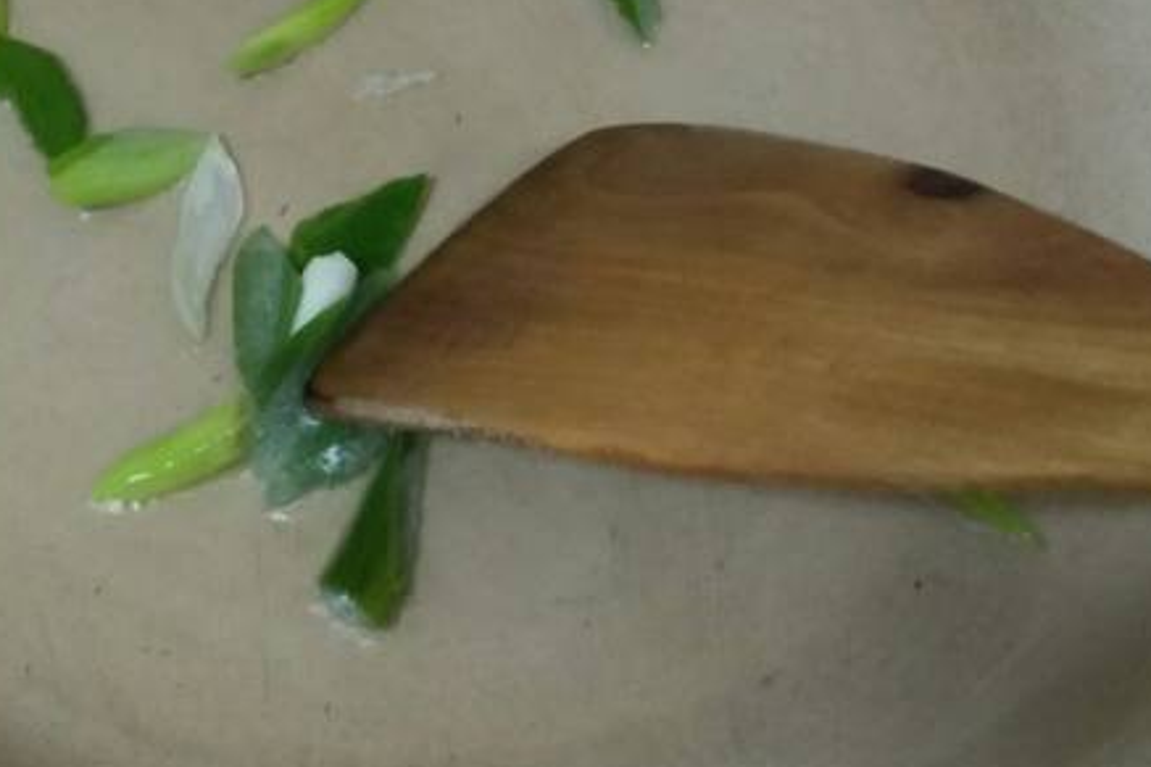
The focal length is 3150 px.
[request] Camera-to-white onion slice near (204, 233) range? Roughly is fine.
[reply] Its depth is about 43cm.
[request] Depth to the spot at (509, 367), please. Roughly is fine.
[reply] About 40cm.
[request] Give an estimate of the distance between the spot at (509, 367) and the white onion slice near (204, 233). Roughly is fine.
[reply] Around 6cm, point to point.
[request] Could you estimate how far the spot at (881, 433) is from the camera? Roughly is fine.
[reply] 39cm.
[request] Need depth of the spot at (219, 154) from the camera. Roughly is fine.
[reply] It's 44cm away.
